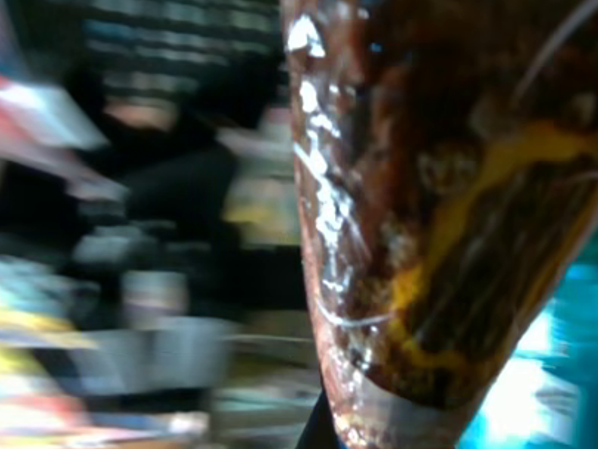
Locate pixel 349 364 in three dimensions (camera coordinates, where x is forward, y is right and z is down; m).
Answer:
(0.070, 0.008, 0.020)

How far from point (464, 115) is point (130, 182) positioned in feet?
0.922

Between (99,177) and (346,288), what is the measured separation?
0.283m

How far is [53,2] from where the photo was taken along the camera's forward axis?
1.041 ft

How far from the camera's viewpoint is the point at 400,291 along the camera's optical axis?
65 mm

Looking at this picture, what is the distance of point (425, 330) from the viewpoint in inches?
2.52

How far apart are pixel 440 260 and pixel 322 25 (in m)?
0.034

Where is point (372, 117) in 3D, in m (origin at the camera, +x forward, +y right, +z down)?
(0.061, 0.010, -0.014)

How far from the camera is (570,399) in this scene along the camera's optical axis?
6.57 inches

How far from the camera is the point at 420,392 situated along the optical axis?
6.5 cm

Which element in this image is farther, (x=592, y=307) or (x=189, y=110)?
(x=189, y=110)

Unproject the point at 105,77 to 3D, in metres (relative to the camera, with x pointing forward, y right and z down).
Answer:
(0.313, -0.117, -0.090)

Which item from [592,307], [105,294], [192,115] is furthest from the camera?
[105,294]

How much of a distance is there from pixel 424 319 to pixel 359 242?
0.55 inches

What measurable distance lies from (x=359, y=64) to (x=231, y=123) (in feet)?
0.894

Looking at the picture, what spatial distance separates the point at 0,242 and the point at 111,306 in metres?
0.093

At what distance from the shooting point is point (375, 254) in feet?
0.215

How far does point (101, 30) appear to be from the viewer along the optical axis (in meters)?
0.338

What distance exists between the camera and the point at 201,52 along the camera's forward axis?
363 millimetres

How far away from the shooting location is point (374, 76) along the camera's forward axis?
60 mm

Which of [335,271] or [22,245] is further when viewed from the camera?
[22,245]

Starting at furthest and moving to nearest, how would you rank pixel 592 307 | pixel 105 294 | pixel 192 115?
1. pixel 105 294
2. pixel 192 115
3. pixel 592 307
